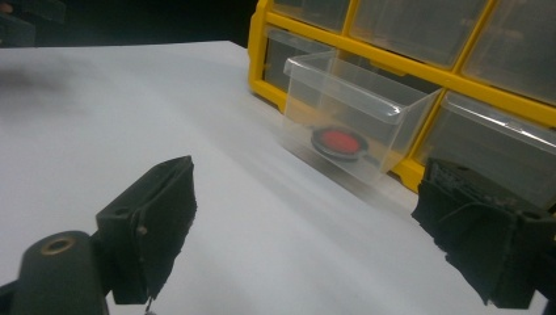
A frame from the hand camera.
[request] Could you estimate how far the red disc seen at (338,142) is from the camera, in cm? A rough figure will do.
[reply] Roughly 26 centimeters.
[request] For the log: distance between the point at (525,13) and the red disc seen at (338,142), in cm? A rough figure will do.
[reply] Roughly 17 centimeters.
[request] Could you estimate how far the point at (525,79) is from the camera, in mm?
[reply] Roughly 223 millimeters.
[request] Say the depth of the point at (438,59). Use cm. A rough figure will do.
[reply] Roughly 26 centimeters.
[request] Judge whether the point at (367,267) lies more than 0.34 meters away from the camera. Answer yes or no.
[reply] No.
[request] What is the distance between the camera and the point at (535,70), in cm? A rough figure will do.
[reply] Roughly 22 centimeters.
